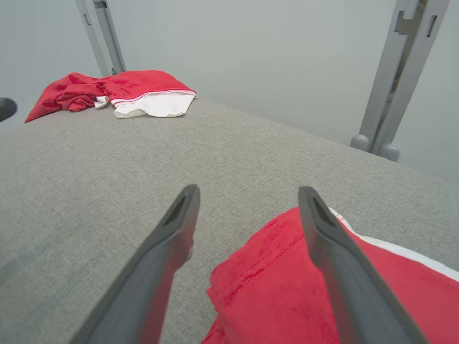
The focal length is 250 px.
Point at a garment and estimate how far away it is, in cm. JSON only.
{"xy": [148, 90], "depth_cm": 50.0}
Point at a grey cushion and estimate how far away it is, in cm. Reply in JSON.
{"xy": [43, 200], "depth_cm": 27.9}
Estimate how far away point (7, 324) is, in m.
0.184
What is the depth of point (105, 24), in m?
0.942
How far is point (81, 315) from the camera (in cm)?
18.4
